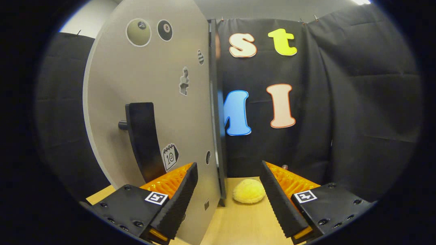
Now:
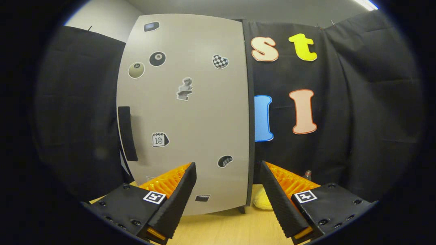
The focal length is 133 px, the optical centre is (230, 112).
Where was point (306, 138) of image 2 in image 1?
[284, 132]
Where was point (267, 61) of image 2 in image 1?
[244, 57]
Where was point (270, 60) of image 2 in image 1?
[247, 56]
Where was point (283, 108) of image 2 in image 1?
[259, 102]
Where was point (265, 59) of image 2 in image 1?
[242, 55]
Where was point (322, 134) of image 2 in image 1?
[301, 129]
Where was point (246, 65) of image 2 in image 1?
[210, 63]
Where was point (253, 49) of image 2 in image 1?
[231, 45]
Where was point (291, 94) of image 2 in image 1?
[268, 89]
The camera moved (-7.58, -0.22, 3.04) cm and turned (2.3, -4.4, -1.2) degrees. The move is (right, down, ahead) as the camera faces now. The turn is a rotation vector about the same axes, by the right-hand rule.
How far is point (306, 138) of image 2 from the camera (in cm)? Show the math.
In image 1: (284, 132)
Lens distortion: too large to triangulate
Depth: about 72.7 cm
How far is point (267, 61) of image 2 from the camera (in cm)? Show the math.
In image 1: (244, 57)
Lens distortion: too large to triangulate
Depth: about 79.2 cm
